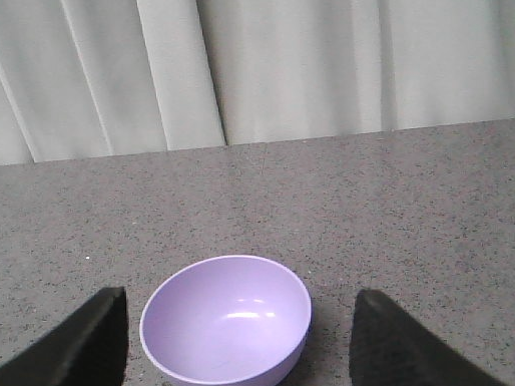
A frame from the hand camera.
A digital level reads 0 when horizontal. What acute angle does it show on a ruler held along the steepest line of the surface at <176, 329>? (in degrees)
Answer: 54°
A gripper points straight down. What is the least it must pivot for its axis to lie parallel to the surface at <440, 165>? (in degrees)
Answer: 90°
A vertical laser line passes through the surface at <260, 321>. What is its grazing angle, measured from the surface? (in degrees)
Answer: 69°
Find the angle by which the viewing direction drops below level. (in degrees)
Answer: 31°
